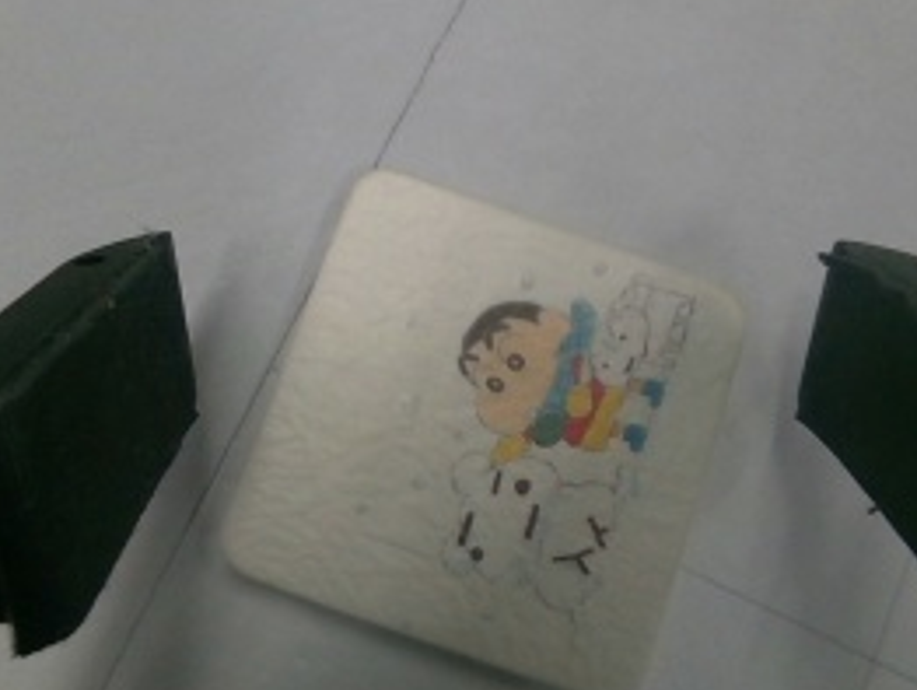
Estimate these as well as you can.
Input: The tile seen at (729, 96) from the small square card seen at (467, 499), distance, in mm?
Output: about 72 millimeters
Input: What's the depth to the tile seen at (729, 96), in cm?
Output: about 11.5 centimeters
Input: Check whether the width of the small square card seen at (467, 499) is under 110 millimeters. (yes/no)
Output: yes
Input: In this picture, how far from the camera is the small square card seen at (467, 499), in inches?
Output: about 3.9 inches
